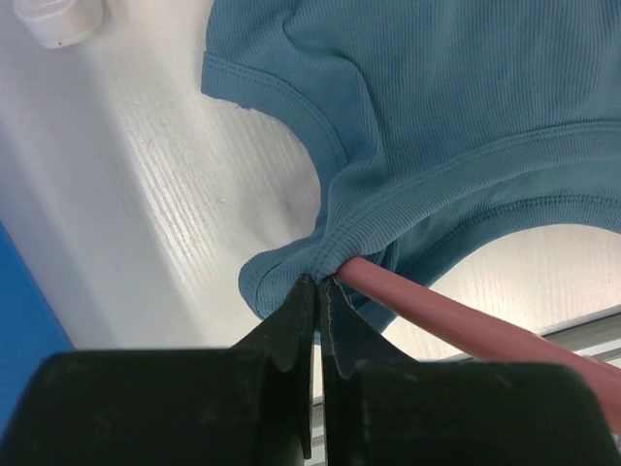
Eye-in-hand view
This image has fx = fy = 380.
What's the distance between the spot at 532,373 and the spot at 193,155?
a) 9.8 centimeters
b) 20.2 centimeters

b) 20.2 centimeters

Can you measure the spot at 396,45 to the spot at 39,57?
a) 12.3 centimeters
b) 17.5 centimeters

b) 17.5 centimeters

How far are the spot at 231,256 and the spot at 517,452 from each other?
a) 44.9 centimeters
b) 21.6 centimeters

b) 21.6 centimeters

